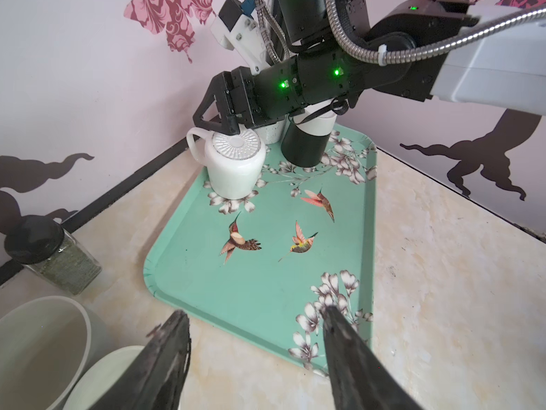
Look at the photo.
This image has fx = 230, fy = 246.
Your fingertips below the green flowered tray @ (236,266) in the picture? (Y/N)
Y
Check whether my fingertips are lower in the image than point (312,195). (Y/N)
Y
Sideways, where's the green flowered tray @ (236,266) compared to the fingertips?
2.0 cm to the left
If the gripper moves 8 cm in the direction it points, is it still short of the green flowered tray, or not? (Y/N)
Y
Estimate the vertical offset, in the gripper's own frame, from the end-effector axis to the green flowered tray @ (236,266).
15.3 cm down
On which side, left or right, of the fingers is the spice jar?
Left
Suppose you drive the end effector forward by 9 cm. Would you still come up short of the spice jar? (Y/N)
Y
